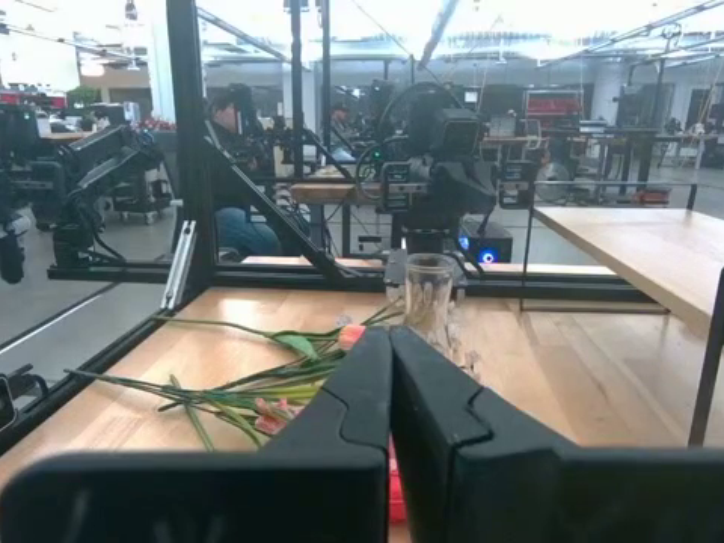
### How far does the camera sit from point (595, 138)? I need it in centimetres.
396.5 centimetres

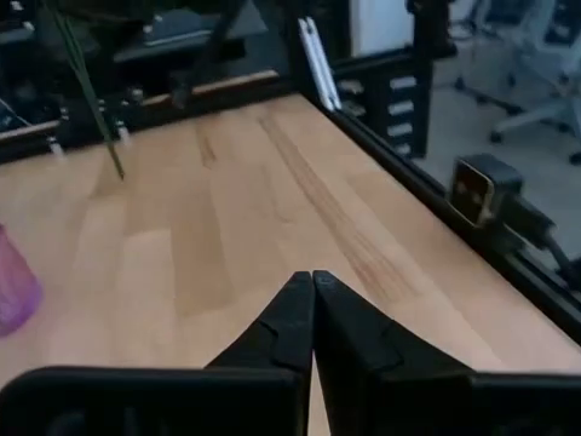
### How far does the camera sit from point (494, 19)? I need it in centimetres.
263.3 centimetres

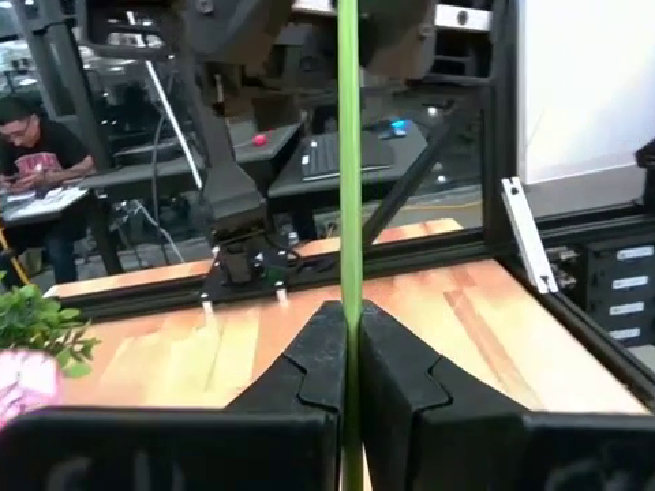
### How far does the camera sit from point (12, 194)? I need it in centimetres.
205.5 centimetres

